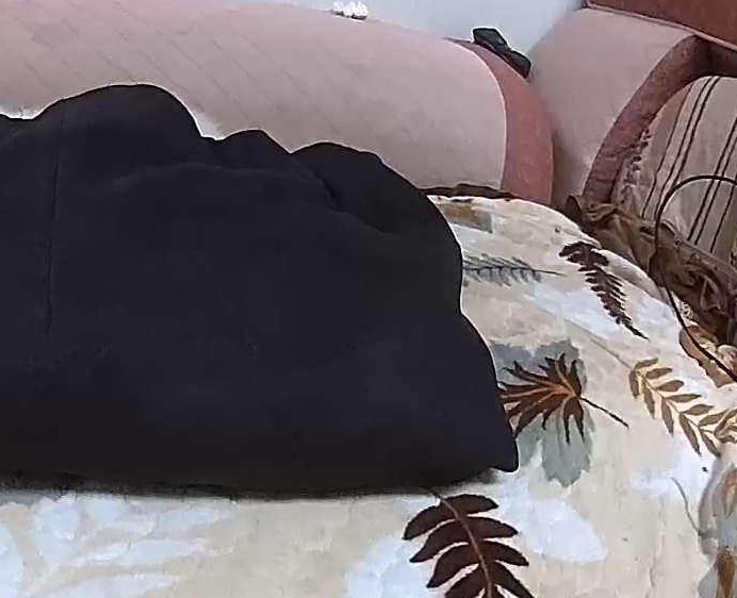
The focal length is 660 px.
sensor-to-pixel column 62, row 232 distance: 222 millimeters
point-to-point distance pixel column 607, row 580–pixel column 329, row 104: 592 millimeters
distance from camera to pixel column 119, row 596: 184 millimeters
